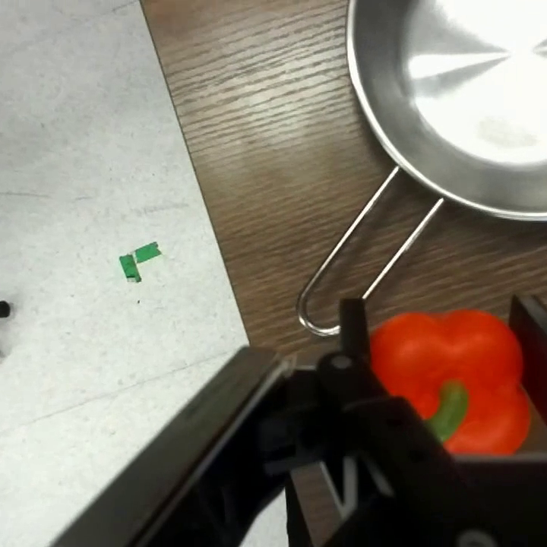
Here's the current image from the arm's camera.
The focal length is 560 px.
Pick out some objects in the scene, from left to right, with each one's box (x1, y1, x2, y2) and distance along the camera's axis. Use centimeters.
green tape piece: [119, 255, 141, 283], 93.8 cm
green tape piece: [134, 242, 162, 264], 93.6 cm
green tape piece: [425, 381, 469, 442], 14.4 cm

